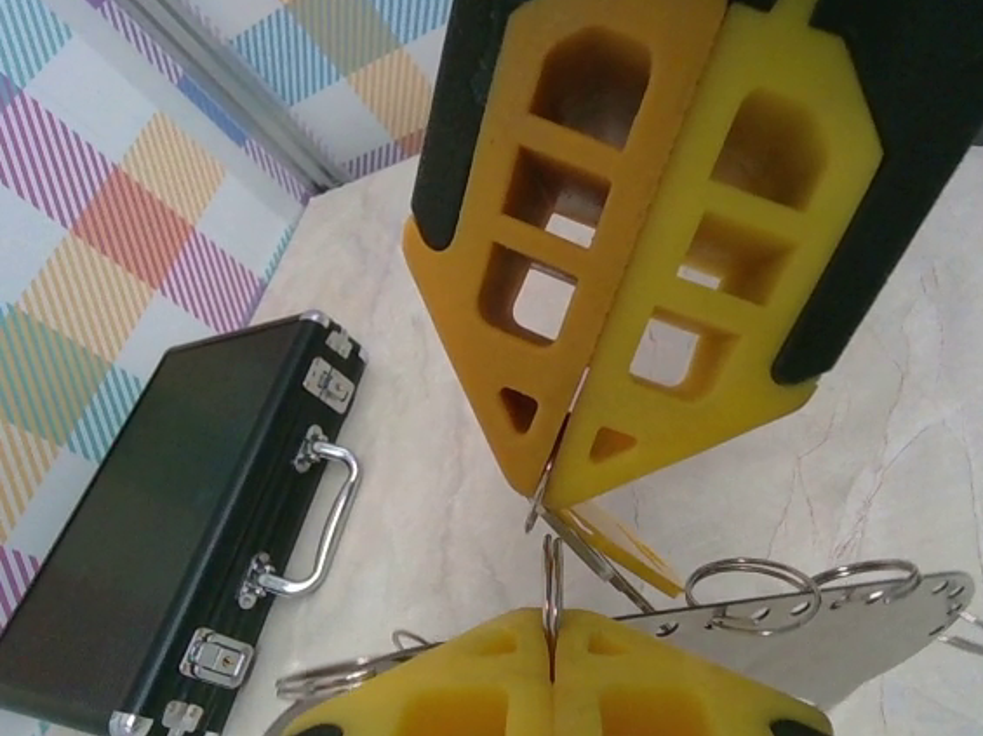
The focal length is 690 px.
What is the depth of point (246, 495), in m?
0.44
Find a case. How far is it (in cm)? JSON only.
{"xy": [129, 642], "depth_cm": 39.9}
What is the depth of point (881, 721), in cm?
25.1
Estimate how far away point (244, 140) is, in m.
0.79
